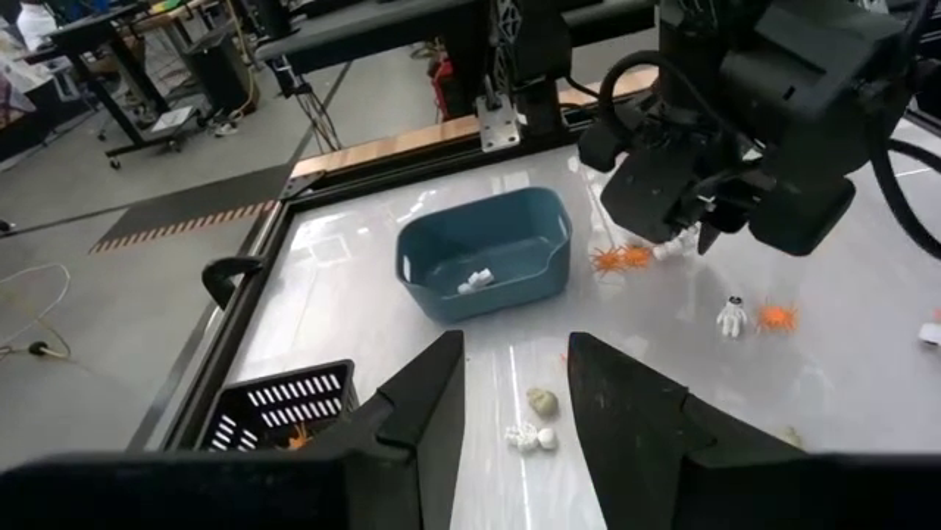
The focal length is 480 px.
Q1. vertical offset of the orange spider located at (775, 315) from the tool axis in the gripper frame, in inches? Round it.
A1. The gripper's vertical error to the orange spider located at (775, 315), expressed in its own frame, is 4 inches down.

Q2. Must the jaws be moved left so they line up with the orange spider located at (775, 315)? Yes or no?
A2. no

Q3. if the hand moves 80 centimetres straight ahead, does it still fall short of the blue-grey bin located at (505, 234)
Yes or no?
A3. no

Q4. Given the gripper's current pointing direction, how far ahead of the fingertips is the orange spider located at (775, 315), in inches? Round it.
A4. 9 inches along the approach axis.

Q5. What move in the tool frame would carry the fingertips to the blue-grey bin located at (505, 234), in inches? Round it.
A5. It's 1 inch right, 3 inches down and 14 inches forward in the gripper's frame.

